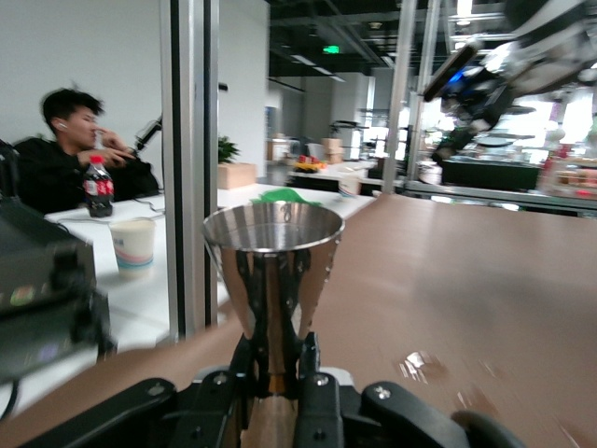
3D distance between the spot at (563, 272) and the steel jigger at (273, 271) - 778 millimeters
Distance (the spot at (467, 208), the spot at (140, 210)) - 1093 millimeters
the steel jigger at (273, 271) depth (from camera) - 104 millimeters
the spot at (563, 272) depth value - 686 millimeters
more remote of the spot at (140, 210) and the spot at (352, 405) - The spot at (140, 210)
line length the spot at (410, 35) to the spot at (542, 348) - 1226 millimeters
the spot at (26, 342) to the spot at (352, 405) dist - 365 millimeters
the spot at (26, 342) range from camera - 343 millimeters
